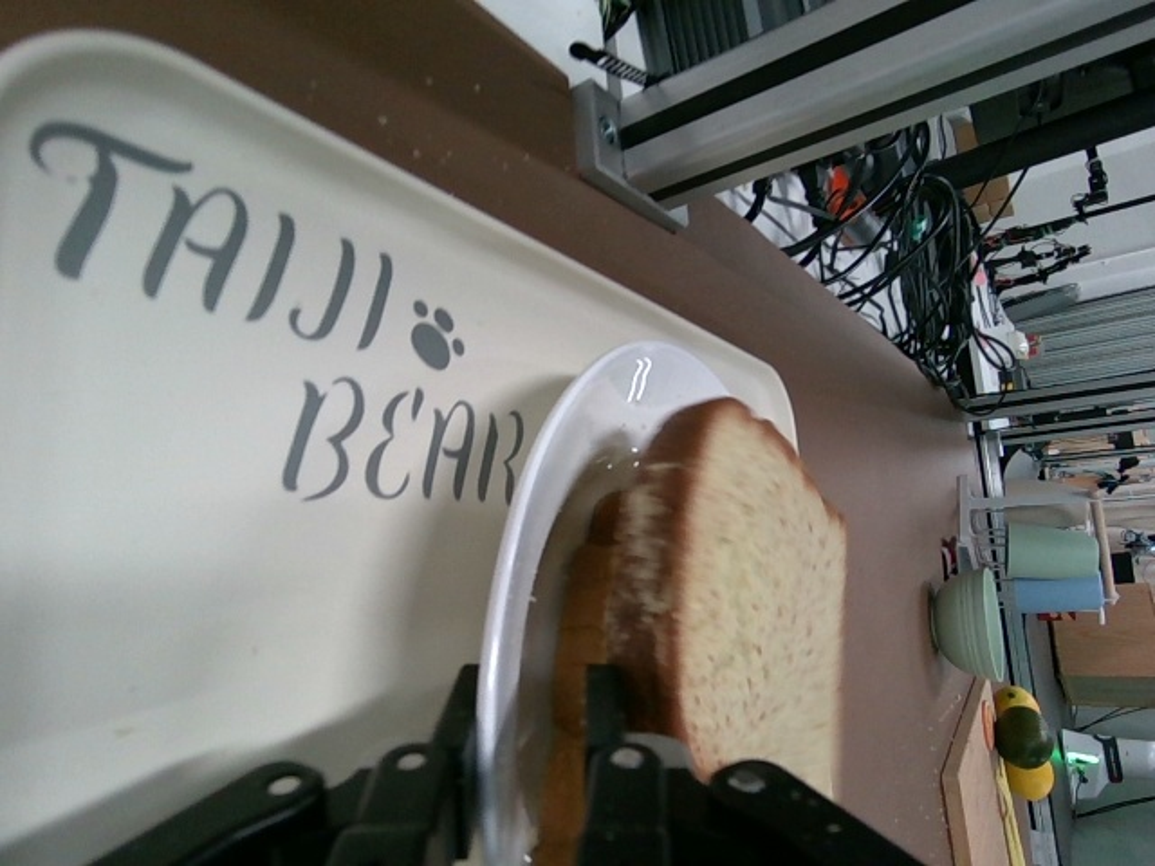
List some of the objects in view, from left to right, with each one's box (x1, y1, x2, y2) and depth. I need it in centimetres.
bread slice: [532, 493, 619, 866], 16.4 cm
bread slice: [606, 399, 846, 796], 16.9 cm
green bowl: [931, 568, 1007, 682], 73.0 cm
wooden cutting board: [942, 680, 1023, 866], 75.4 cm
white cup rack: [956, 476, 1119, 604], 108.0 cm
green avocado: [994, 705, 1056, 770], 88.8 cm
yellow lemon: [994, 686, 1041, 716], 96.0 cm
yellow lemon: [1005, 761, 1056, 801], 92.6 cm
green cup: [1007, 523, 1099, 579], 101.7 cm

